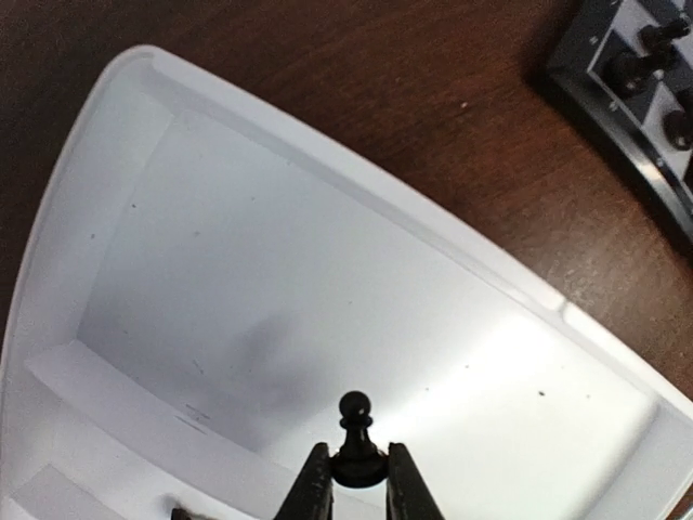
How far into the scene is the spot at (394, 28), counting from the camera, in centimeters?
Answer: 11.3
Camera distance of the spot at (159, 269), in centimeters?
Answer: 11.3
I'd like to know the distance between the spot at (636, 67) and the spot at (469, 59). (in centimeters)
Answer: 6.6
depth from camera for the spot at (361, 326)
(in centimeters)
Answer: 12.0
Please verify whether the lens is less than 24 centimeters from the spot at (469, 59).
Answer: Yep
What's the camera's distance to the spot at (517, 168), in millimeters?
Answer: 121
